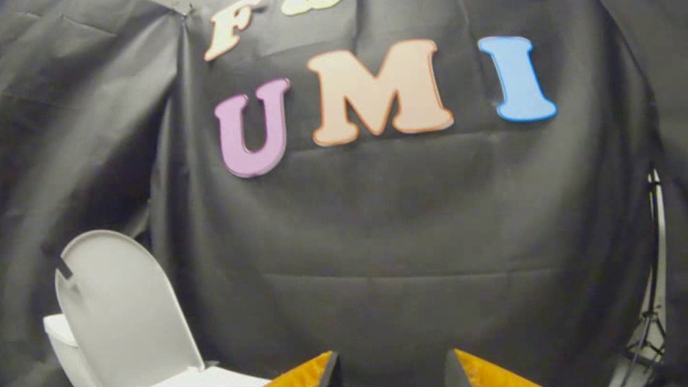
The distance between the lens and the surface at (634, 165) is 58.0 cm.
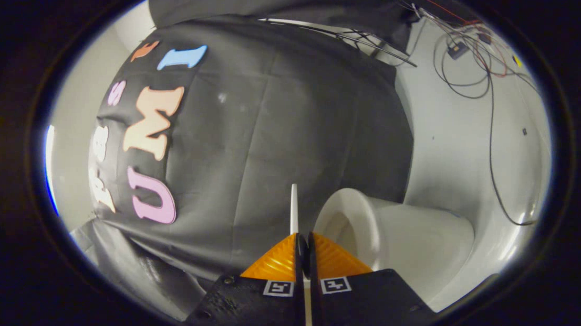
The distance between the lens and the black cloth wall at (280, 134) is 58.8 cm.
